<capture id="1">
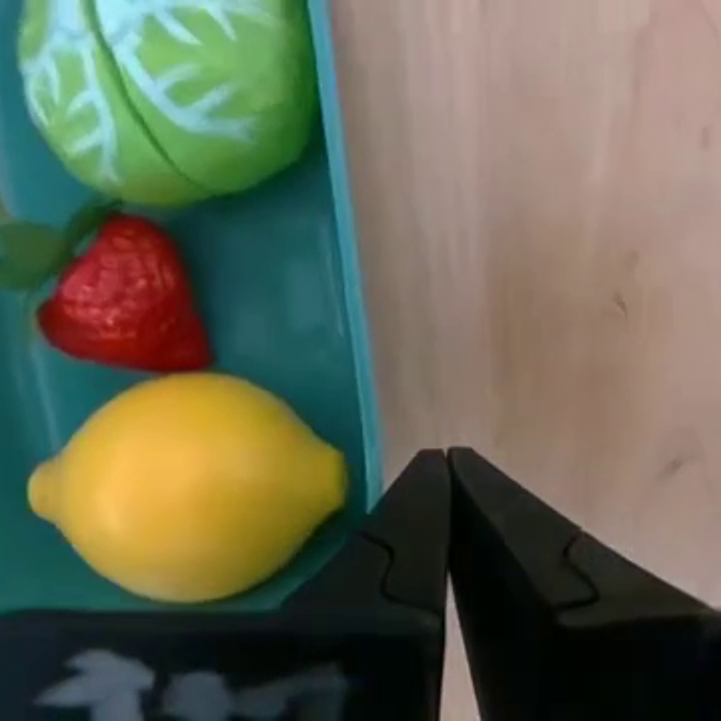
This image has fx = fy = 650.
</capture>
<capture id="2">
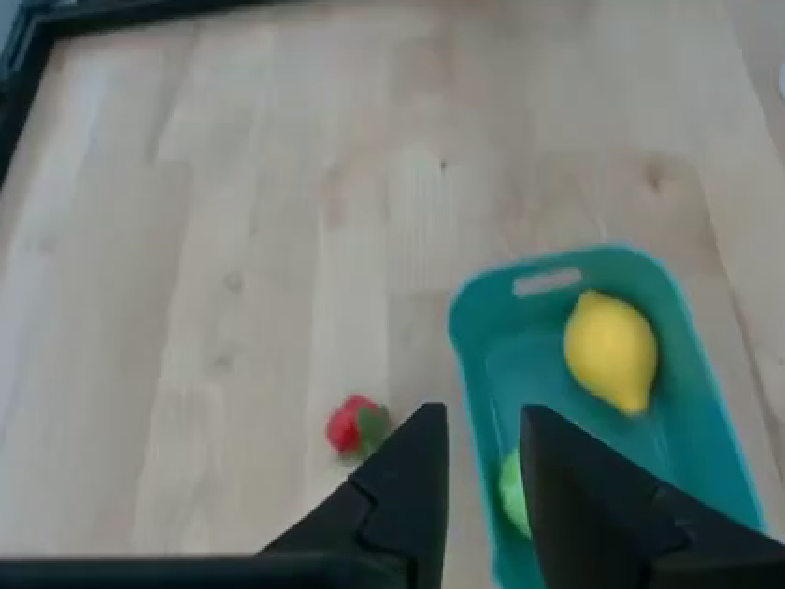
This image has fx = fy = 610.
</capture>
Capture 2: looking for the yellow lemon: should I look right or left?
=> right
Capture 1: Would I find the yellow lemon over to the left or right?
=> left
